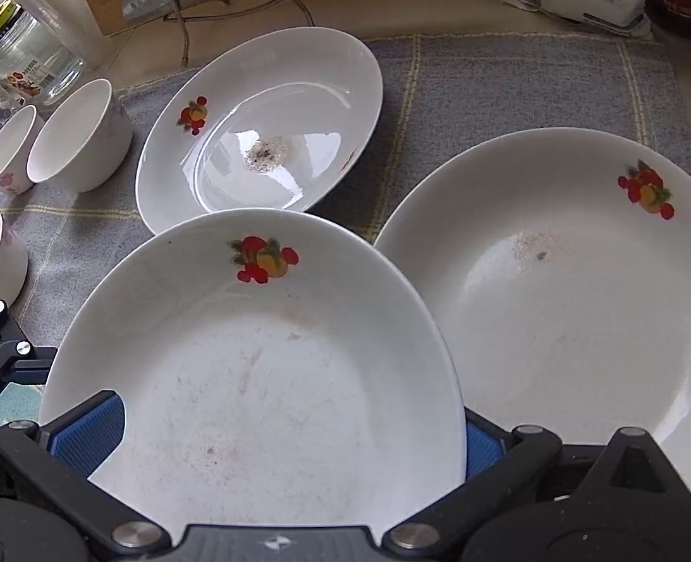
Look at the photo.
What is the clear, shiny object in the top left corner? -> It is a glass jar.
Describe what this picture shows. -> A gripper with blue pads is at a white plate decorated with fruit, with more white dishes and cups nearby on a grey cloth.
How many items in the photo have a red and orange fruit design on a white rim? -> There are three of them.
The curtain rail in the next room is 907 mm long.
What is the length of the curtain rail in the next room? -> The curtain rail is 907 mm long.
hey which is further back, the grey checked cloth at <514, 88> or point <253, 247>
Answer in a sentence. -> Given the grey checked cloth at <514, 88> and point <253, 247>, the farther one from the lens is the grey checked cloth at <514, 88>.
